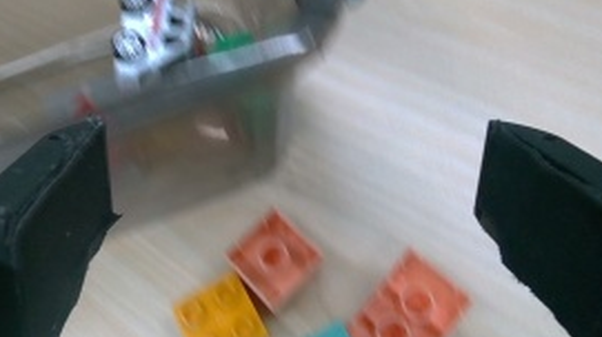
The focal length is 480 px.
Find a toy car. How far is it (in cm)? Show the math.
Pixel: (154, 41)
Endpoints: (114, 33), (194, 33)
Span in the image = 194 - 114 = 80 px
Physical span: about 4.1 cm
Distance from the camera = focal length * physical span / span in the image = 480 * 4.1 / 80 = 24.6 cm
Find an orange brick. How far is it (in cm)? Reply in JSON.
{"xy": [400, 327], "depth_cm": 19.3}
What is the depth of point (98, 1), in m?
0.321
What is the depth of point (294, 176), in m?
0.249
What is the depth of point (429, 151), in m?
0.246
